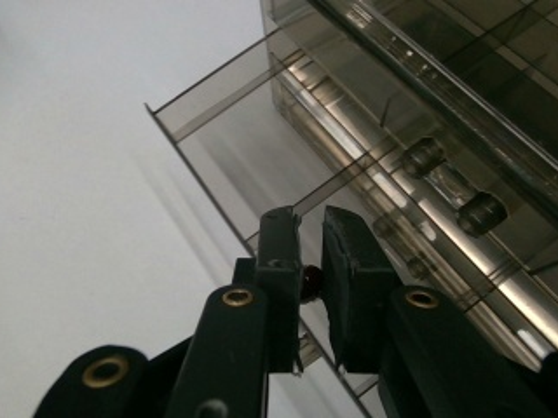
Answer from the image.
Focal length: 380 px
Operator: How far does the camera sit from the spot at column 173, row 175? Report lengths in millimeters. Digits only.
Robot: 228
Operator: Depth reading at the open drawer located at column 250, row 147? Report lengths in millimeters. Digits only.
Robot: 230
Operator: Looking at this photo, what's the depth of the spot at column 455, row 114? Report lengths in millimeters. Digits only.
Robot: 108
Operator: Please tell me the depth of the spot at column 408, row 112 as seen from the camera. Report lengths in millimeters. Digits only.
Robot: 126
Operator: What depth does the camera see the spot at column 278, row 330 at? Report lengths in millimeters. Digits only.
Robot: 76
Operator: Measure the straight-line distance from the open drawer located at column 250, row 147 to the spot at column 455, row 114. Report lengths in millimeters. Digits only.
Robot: 140
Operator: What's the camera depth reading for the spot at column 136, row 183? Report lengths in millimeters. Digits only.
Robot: 228
